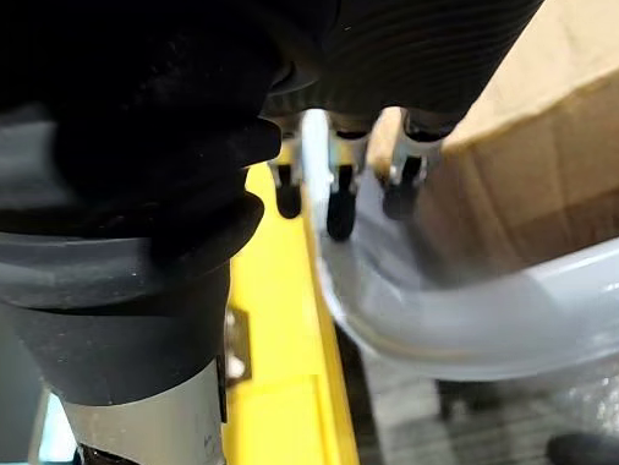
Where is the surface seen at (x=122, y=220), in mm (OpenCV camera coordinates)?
(-26, -2, 50)

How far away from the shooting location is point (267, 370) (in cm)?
55.5

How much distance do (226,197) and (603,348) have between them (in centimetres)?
12.4

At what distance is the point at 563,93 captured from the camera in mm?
134

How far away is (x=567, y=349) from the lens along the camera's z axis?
118mm

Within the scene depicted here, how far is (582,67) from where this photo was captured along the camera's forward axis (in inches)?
5.07

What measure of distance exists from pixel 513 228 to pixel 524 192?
0.064 ft

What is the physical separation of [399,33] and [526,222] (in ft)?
0.465

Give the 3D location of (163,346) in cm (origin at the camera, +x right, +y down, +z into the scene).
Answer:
(-2.5, 1.9, 6.0)

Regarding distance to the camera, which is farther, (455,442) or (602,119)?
(455,442)

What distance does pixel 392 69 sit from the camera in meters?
0.081

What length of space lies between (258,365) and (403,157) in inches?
19.87

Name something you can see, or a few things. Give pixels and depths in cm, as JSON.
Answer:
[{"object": "grey rail", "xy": [499, 311], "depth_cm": 12.5}]

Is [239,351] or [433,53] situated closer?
[433,53]

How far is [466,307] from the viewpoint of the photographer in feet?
0.429

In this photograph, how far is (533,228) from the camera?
0.182m

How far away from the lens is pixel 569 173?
0.528ft
